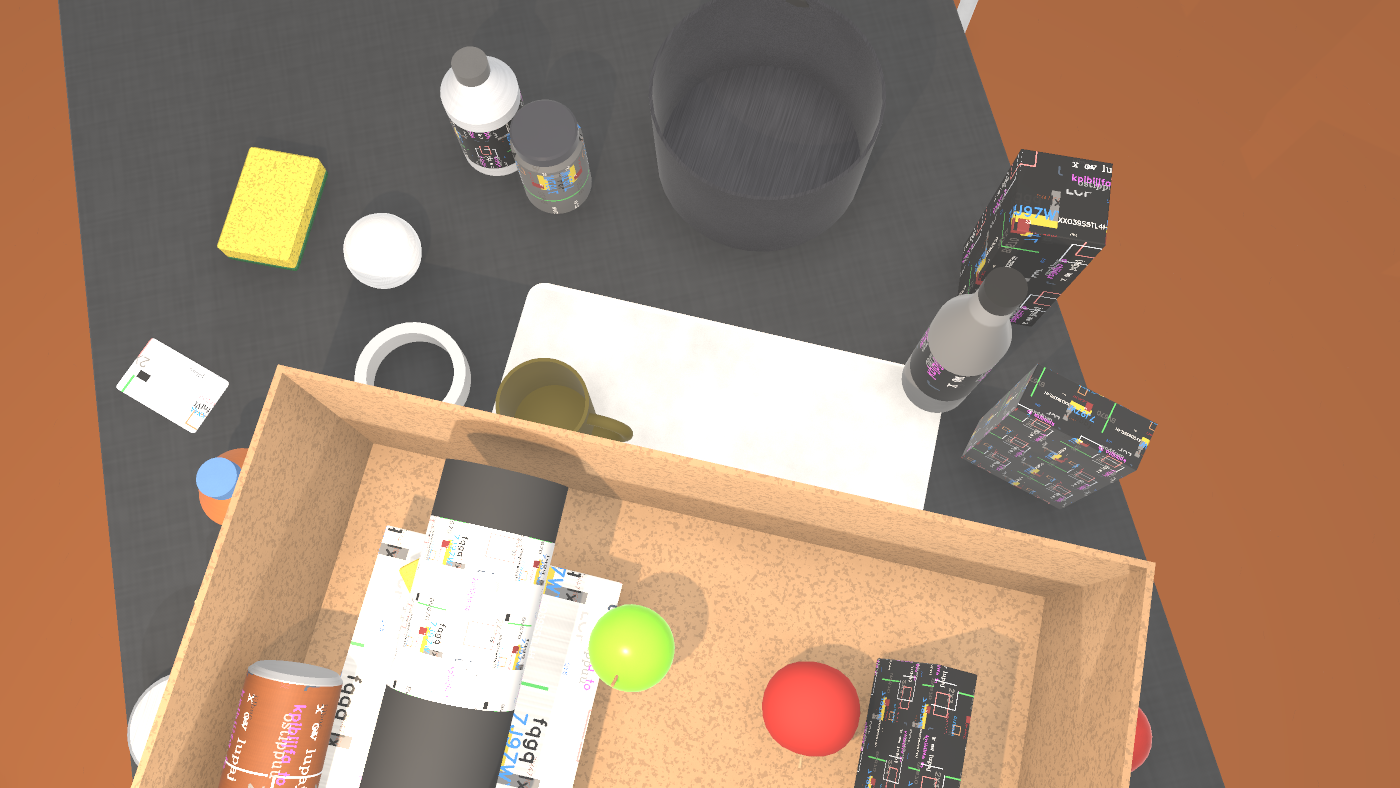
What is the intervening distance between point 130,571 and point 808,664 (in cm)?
57.5

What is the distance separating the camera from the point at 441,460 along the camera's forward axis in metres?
0.950

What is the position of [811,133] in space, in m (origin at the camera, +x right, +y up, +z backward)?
(0.105, 0.246, -1.033)

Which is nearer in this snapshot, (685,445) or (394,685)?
(394,685)

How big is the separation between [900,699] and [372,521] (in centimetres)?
46.2

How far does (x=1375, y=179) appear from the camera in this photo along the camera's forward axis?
192.1cm

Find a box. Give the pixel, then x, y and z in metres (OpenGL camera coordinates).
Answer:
(1040,227), at (0.252, 0.123, -0.810)

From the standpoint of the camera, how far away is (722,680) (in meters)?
0.901

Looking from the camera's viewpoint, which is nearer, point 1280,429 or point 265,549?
point 265,549

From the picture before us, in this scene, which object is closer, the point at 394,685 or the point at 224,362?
the point at 394,685

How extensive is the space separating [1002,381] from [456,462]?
1.628ft

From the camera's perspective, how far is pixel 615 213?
1.015 meters

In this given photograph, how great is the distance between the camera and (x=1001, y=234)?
84.6cm

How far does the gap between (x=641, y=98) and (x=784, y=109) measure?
5.40 inches

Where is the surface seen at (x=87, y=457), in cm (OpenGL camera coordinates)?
(-100.0, -10.4, -178.4)

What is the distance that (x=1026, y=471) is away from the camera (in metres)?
0.899

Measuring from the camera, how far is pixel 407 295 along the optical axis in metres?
0.993

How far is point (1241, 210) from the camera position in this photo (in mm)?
1905
